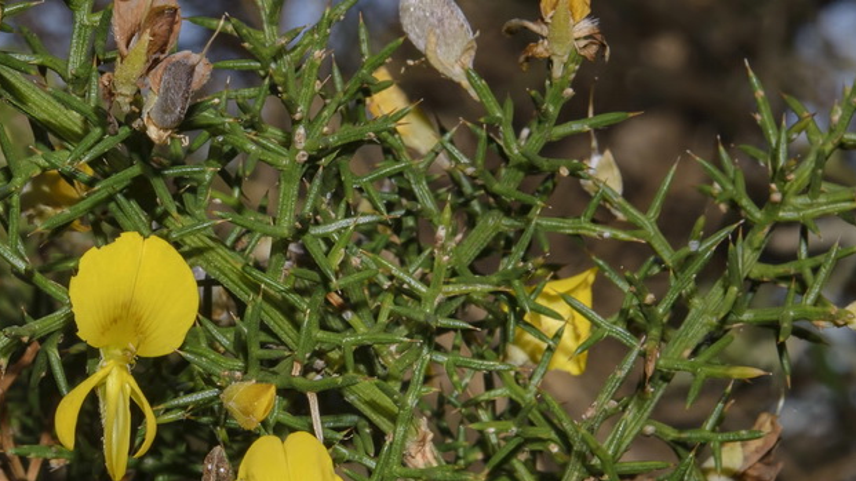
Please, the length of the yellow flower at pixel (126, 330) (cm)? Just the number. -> 1.7
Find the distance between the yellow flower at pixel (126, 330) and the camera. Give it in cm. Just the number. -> 11.3
